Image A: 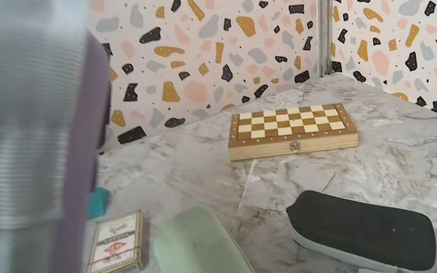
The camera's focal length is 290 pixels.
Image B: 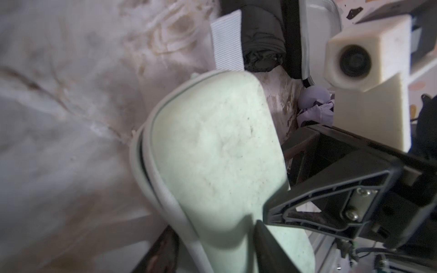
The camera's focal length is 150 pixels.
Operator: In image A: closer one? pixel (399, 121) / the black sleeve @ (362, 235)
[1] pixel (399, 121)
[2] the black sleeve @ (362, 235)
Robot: [2] the black sleeve @ (362, 235)
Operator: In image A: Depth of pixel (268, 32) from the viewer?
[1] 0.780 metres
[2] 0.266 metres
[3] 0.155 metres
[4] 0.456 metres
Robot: [1] 0.780 metres
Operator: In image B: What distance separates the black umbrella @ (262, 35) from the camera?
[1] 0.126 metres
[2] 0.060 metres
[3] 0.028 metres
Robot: [1] 0.126 metres
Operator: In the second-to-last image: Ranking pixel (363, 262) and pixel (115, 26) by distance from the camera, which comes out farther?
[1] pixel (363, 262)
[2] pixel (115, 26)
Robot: [2] pixel (115, 26)
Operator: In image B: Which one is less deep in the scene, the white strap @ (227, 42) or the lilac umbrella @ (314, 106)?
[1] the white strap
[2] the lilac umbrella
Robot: [1] the white strap
